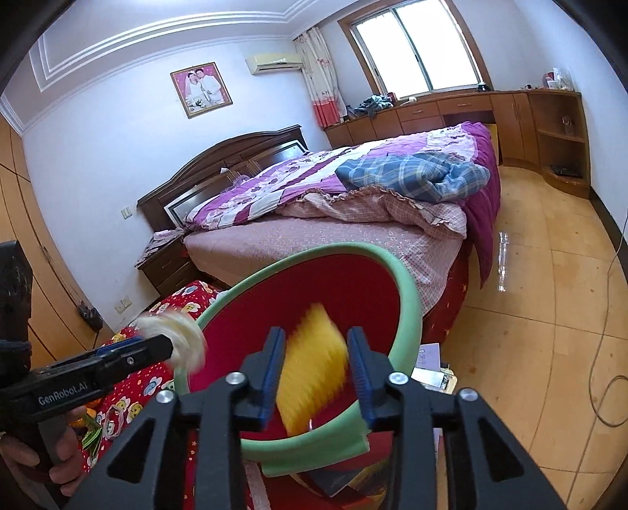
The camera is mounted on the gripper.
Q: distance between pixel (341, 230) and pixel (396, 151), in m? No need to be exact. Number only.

0.81

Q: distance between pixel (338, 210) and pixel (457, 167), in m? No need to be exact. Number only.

0.35

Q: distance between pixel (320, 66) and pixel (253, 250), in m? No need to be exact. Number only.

3.23

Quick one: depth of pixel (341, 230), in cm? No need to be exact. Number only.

63

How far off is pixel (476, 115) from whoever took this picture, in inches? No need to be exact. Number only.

64

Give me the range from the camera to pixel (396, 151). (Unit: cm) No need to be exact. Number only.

111

